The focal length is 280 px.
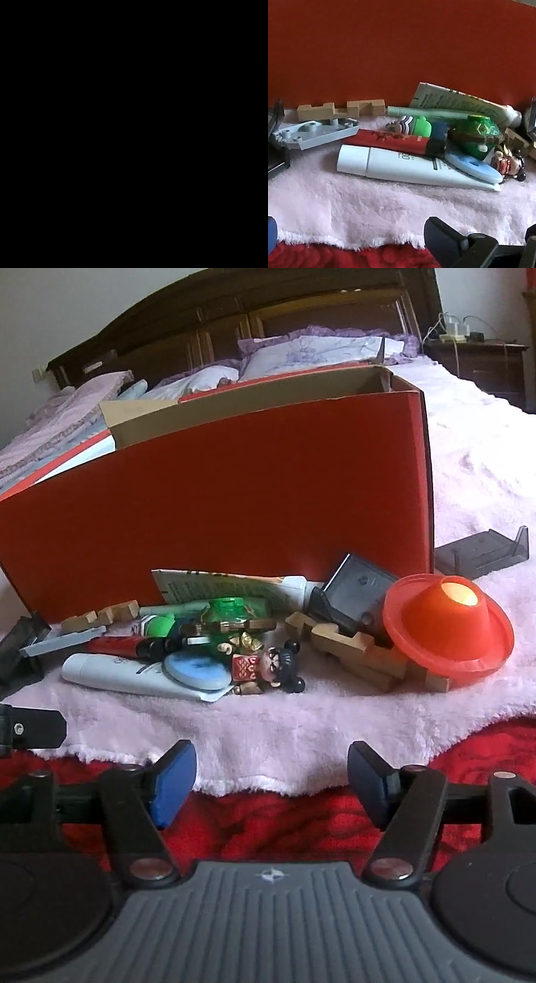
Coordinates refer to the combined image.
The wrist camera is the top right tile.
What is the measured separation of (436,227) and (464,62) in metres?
0.15

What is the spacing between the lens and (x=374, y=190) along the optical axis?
8.09 inches

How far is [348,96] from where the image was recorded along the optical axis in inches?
9.46

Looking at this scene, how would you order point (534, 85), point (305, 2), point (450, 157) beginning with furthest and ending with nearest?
point (534, 85)
point (450, 157)
point (305, 2)

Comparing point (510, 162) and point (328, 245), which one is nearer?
point (328, 245)

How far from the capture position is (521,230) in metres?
0.20

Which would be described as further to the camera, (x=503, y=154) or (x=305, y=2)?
(x=503, y=154)

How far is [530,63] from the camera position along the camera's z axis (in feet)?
0.78

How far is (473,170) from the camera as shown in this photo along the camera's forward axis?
0.21m

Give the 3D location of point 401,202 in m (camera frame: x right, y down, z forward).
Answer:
(0.000, 0.050, 0.202)

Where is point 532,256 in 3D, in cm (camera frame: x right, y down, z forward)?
(4.4, 3.8, 7.8)

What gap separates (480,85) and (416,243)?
151mm

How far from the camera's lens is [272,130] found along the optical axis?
20.6 centimetres

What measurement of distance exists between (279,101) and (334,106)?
0.05 m

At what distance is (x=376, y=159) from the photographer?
21.0 centimetres

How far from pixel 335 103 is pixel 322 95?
14 millimetres

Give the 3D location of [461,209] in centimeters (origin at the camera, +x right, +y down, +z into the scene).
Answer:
(4.7, 5.6, 20.6)

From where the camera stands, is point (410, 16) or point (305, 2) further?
point (410, 16)

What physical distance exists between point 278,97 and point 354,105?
68mm

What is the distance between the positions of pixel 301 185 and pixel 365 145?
0.199 feet

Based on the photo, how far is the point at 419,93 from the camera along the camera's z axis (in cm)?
24.4

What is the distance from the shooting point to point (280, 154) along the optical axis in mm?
205

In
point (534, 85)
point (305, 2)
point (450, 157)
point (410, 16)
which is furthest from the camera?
point (534, 85)
